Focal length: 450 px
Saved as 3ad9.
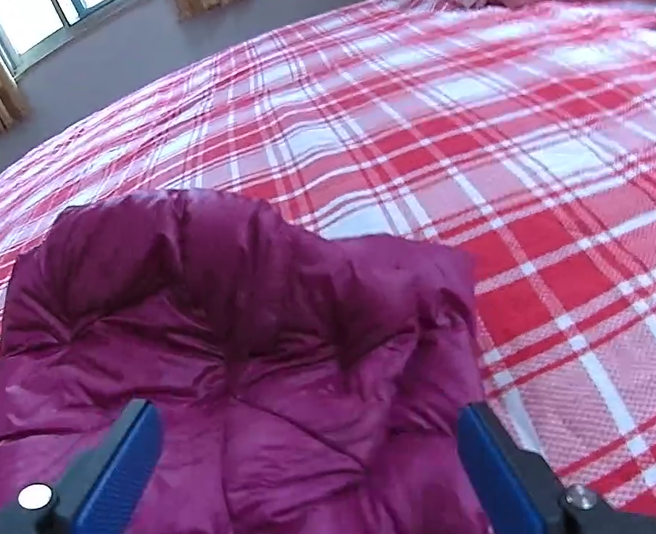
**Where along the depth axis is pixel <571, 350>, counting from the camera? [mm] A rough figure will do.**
186

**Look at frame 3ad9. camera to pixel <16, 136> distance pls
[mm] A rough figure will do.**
1889

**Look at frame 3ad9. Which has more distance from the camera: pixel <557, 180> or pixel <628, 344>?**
pixel <557, 180>

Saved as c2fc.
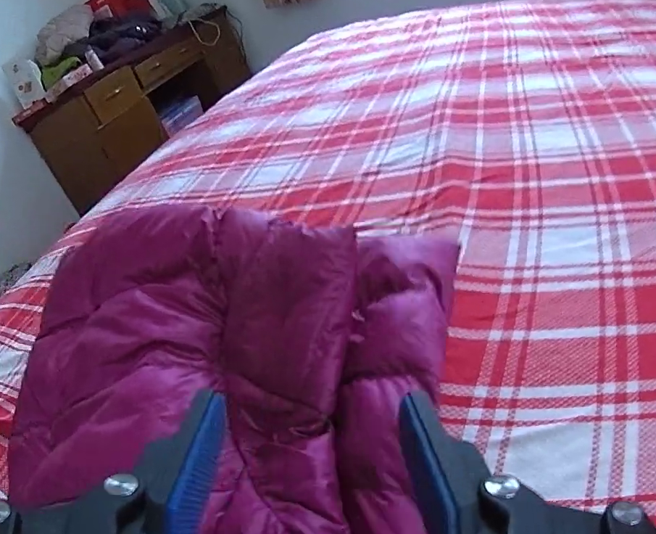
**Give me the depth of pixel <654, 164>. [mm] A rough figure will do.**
312

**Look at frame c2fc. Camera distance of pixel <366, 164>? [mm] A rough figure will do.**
476

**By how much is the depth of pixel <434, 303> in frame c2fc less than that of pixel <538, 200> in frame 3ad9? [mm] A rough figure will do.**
36

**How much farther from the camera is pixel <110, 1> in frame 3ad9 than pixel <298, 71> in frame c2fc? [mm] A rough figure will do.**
715

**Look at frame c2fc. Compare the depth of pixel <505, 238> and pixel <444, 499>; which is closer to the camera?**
pixel <444, 499>

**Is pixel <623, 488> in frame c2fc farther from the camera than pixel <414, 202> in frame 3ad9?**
No.

